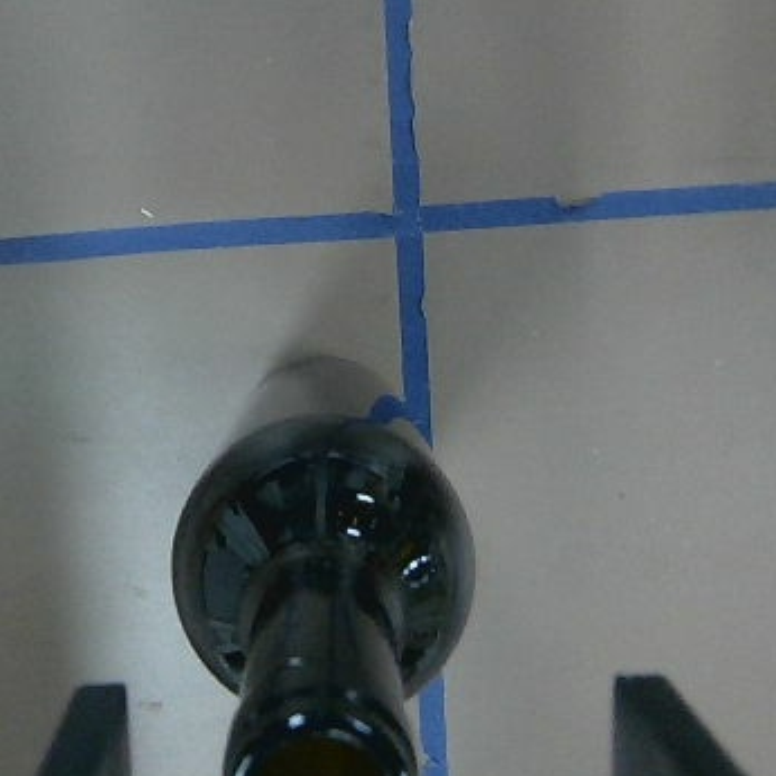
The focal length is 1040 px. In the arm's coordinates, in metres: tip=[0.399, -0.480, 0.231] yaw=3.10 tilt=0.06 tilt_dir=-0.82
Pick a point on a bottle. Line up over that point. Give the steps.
Bottle: at (321, 564)
Spot straight below the gripper: (368, 721)
Gap right in the picture ≈ -0.007 m
Gap up in the picture ≈ 0.011 m
Picture right, in the arm's axes = (cos(yaw), sin(yaw)) = (cos(3.10), sin(3.10)) = (-0.999, 0.042)
Picture up, in the arm's axes = (-sin(yaw), cos(yaw)) = (-0.042, -0.999)
Move = gap right × picture right + gap up × picture up = -0.007 × (-0.999, 0.042) + 0.011 × (-0.042, -0.999) = (0.007, -0.011) m
Target = tip + move = (0.399, -0.480) + (0.007, -0.011) = (0.406, -0.491) m
Length of the move = √(0.007² + (-0.011)²) = 0.013 m
Already lined up (within 0.02 m)? 0.013 < 0.02, so yes
